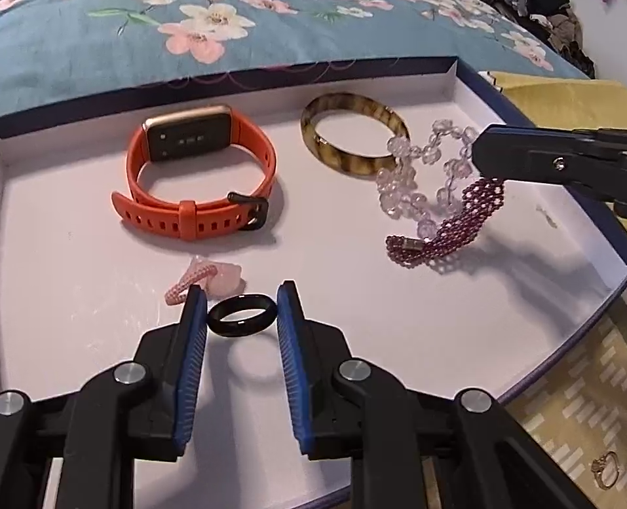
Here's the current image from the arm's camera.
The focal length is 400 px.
1. whats closer to the camera the orange watch at 200,179 or the shallow tray at 560,196
orange watch
2. How far off is the spot at pixel 232,37 from whoever took this picture? [mm] Leave out the unit.
394
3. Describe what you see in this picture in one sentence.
A gripper with two blue-padded jaws is around a black ring over a white tray with a dark blue rim, which also holds an orange-strapped watch, a mottled brown and yellow bangle, beaded jewellery and a small pink item.
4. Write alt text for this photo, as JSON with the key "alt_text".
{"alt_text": "Robot gripper at a black ring above a white tray of jewellery and a smartwatch, with floral fabric behind"}
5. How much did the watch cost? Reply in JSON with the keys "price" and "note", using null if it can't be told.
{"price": null, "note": "The photo doesn't show what the watch cost."}
6. Need the closer of the spot at pixel 116,415 and the spot at pixel 402,25 to the camera.
spot at pixel 116,415
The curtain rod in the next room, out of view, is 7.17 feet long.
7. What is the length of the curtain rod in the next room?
The curtain rod is 7.17 feet long.
